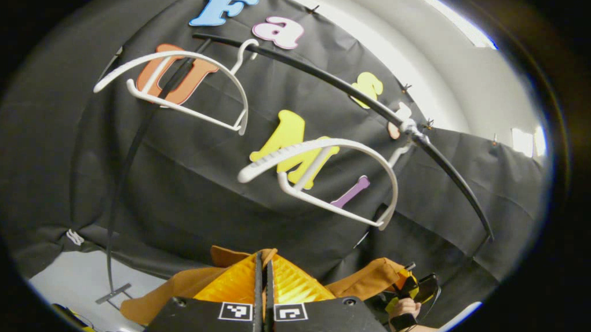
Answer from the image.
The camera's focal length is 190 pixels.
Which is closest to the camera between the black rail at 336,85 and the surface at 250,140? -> The black rail at 336,85
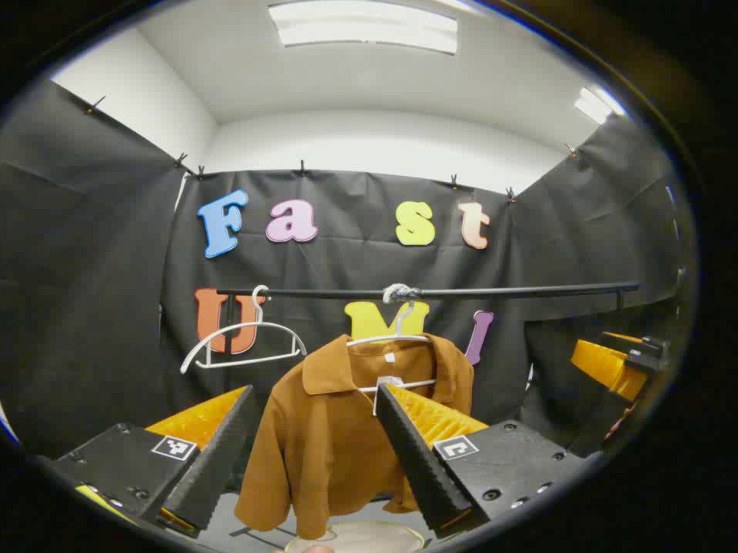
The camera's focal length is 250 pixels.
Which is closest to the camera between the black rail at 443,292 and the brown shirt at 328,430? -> The brown shirt
